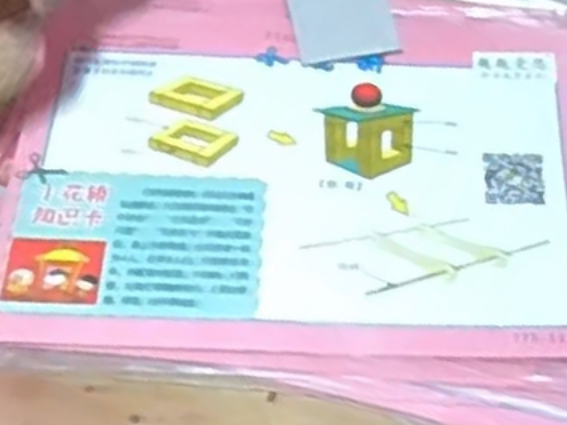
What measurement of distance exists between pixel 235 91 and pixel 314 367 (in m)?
0.114

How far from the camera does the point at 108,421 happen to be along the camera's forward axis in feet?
1.048

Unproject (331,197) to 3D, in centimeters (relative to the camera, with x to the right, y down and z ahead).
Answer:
(1.7, -0.5, 35.7)

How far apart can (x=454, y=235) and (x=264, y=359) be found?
7.9cm

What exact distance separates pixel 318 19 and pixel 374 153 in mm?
65

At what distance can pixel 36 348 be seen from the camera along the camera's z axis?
1.089 ft

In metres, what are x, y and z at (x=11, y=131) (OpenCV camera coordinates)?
(-0.100, -0.030, 0.377)

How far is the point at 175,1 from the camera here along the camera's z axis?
15.89 inches

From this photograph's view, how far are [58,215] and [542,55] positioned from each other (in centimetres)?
19.2

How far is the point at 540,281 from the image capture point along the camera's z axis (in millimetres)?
335

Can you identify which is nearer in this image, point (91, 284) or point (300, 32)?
point (91, 284)

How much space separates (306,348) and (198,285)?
0.043 m

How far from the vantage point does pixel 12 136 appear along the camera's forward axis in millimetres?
375

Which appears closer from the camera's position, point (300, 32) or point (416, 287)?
point (416, 287)

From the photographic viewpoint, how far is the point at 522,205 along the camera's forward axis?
0.352 m

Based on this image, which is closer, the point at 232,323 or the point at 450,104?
the point at 232,323

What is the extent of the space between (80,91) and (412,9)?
5.25 inches

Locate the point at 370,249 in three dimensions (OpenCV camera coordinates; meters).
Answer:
(0.030, 0.013, 0.347)

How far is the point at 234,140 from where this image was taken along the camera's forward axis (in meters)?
0.370

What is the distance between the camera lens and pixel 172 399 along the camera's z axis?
324mm

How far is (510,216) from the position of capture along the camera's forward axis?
0.351 meters
